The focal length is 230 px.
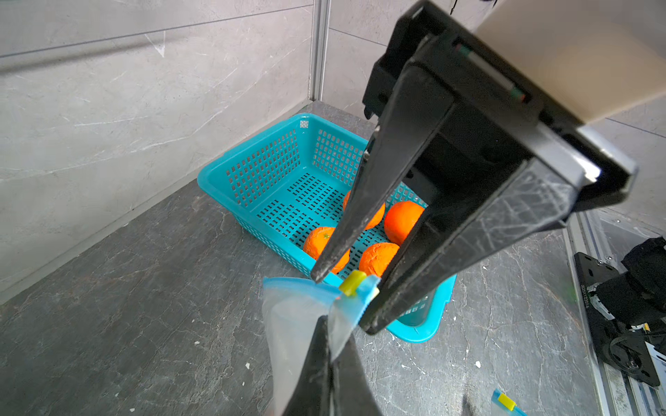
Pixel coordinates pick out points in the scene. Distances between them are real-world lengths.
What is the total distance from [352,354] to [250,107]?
59.8 centimetres

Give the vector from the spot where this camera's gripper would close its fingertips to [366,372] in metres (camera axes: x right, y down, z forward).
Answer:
(0.042, 0.153, 0.196)

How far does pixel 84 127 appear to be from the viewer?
316 millimetres

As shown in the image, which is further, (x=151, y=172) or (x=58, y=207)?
(x=151, y=172)

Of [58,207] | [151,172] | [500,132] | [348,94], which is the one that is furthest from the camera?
[348,94]

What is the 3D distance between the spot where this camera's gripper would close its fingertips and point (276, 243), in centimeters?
18.9

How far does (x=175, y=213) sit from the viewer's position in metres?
0.403

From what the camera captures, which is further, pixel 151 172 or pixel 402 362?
pixel 151 172

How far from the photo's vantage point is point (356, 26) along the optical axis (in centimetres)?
63.4

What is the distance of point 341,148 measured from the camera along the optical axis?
1.524 ft

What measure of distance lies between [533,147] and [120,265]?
1.523 ft

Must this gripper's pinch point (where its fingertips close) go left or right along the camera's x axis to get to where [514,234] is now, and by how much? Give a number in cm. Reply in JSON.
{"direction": "right", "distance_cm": 6.2}

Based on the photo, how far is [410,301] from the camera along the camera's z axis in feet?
0.302

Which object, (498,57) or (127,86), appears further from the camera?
(127,86)

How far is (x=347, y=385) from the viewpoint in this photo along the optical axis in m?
0.062

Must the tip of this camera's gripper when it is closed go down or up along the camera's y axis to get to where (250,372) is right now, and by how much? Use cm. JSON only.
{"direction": "down", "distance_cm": 14.2}

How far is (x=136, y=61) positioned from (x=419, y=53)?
427 mm

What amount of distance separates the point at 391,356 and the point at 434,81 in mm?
328

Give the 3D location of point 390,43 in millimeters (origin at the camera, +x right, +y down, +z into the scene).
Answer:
(24, -60, 97)

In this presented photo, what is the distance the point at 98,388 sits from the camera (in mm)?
249

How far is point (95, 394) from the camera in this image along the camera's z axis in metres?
0.246

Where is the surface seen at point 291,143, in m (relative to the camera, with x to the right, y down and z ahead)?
(-0.081, -0.104, 0.467)

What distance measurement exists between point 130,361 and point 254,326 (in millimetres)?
136

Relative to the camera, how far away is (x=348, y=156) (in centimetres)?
46.3

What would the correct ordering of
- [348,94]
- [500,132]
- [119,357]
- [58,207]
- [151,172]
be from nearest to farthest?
[500,132] < [119,357] < [58,207] < [151,172] < [348,94]

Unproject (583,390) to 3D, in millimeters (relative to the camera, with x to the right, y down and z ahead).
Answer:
(337, 242, 313)

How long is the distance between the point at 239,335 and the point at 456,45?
34.6 cm
